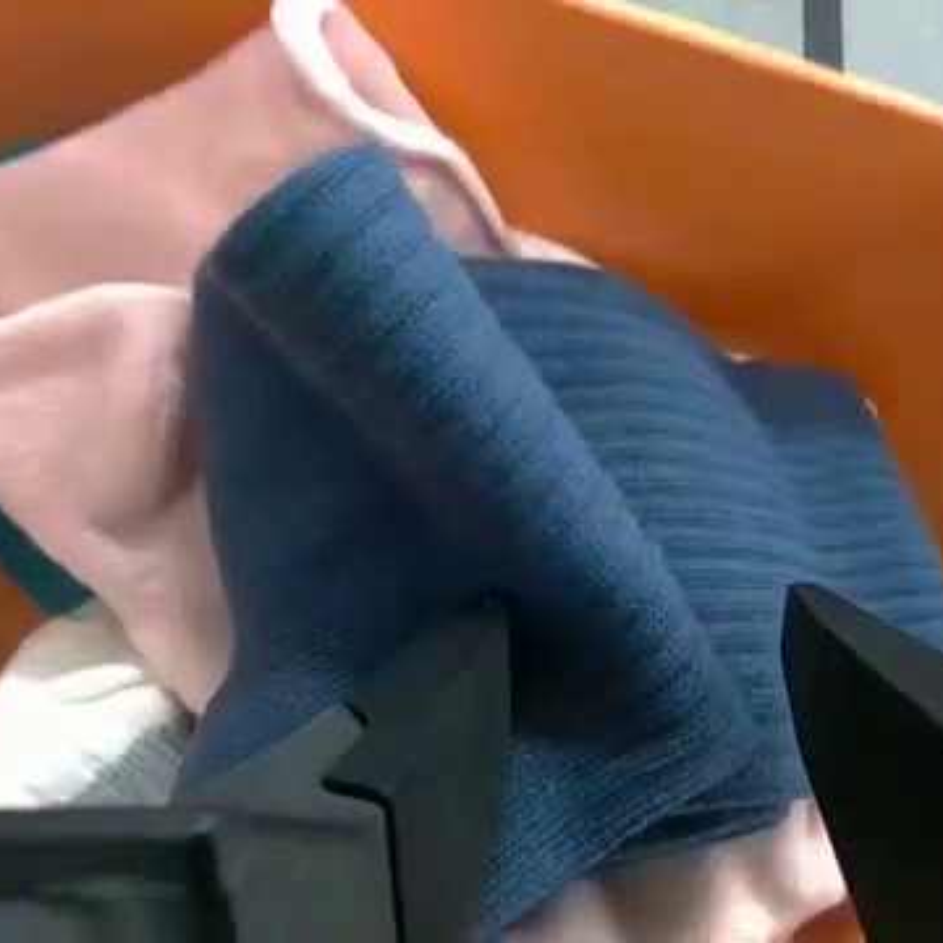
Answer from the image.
### What is the lateral distance, with direction, from the gripper tips to the navy cloth near 616,629?
Left 6 millimeters

